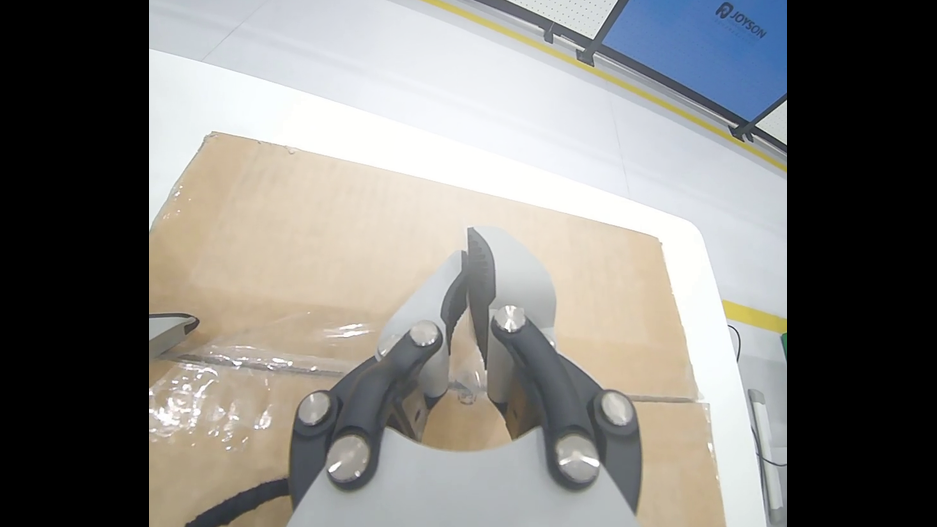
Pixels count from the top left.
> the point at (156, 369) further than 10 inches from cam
No.
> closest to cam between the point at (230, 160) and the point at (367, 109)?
Comparing the point at (230, 160) and the point at (367, 109), the smaller distance from the camera belongs to the point at (230, 160).
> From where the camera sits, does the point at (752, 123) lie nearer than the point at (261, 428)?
No.
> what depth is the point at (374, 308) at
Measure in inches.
From the viewpoint of this photo, the point at (374, 308) is 6.3 inches away.
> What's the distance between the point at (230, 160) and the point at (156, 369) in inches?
From the point at (230, 160) to the point at (156, 369) it is 4.2 inches.
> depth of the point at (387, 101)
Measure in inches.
The estimated depth of the point at (387, 101) from the camera is 50.9 inches.
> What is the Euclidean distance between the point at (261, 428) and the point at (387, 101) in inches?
In the real scene, the point at (261, 428) and the point at (387, 101) are separated by 55.6 inches, point to point.
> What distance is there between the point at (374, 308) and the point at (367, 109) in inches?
The point at (374, 308) and the point at (367, 109) sit about 51.9 inches from each other.
